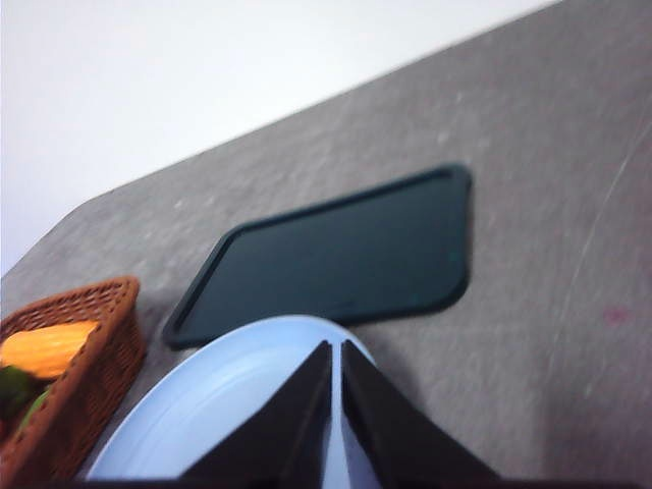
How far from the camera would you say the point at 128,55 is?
0.77 metres

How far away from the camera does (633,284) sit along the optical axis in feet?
0.77

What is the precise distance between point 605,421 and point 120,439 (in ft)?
0.90

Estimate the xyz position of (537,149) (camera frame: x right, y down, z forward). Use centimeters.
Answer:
(15.8, -7.4, 36.2)

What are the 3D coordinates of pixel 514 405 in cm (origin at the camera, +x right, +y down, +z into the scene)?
(8.4, 7.5, 21.5)

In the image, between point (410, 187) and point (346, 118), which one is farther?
point (346, 118)

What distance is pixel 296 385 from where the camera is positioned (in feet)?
0.31

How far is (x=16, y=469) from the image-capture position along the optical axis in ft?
0.88

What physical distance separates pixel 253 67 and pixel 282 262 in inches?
18.19

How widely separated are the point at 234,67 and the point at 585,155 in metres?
0.58

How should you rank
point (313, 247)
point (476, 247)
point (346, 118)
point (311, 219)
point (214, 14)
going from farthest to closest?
point (214, 14)
point (346, 118)
point (311, 219)
point (313, 247)
point (476, 247)

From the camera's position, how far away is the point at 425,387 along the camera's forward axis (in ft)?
0.81

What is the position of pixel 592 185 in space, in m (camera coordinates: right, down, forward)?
(0.168, -0.037, 0.302)

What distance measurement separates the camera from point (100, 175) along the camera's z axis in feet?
3.14

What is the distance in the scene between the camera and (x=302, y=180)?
53.2cm

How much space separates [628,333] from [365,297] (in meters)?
0.15

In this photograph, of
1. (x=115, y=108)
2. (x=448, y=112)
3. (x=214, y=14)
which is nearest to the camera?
(x=448, y=112)

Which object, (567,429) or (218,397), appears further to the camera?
(218,397)

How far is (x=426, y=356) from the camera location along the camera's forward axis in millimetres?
261

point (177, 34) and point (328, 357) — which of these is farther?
point (177, 34)

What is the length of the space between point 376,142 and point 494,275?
276mm

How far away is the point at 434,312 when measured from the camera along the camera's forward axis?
28.1 cm

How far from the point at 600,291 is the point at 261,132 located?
0.63 meters
